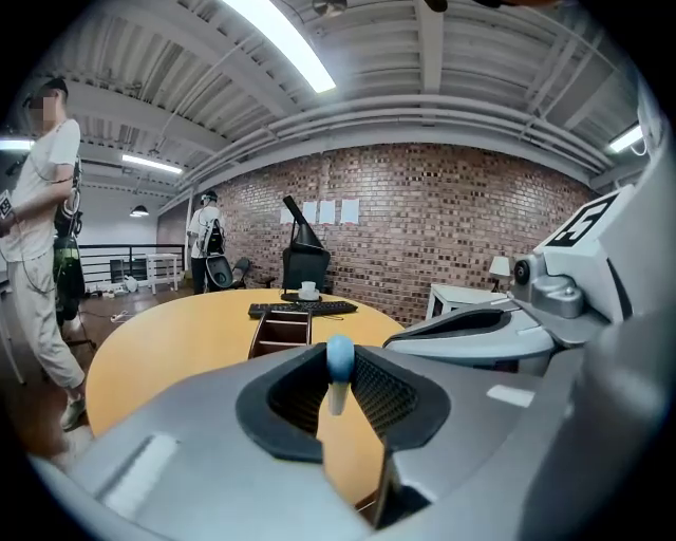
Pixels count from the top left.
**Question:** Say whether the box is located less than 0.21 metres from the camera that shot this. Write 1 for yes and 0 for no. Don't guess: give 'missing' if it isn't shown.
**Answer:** 0

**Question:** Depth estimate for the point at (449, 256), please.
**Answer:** 1.48 metres.

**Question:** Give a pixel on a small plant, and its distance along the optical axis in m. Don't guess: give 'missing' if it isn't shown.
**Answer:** missing

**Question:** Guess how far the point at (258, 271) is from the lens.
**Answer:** 2.46 metres.

